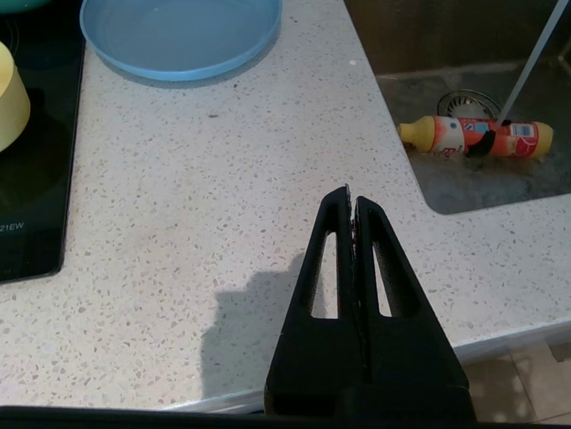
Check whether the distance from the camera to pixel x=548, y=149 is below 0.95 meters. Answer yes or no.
Yes.
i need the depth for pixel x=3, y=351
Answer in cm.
25.0 centimeters.
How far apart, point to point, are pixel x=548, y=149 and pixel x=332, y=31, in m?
0.414 meters.
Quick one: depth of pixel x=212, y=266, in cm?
27.8 centimeters.
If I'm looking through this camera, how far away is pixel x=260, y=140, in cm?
33.8 centimeters.
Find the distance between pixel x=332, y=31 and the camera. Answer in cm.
41.7 centimeters.
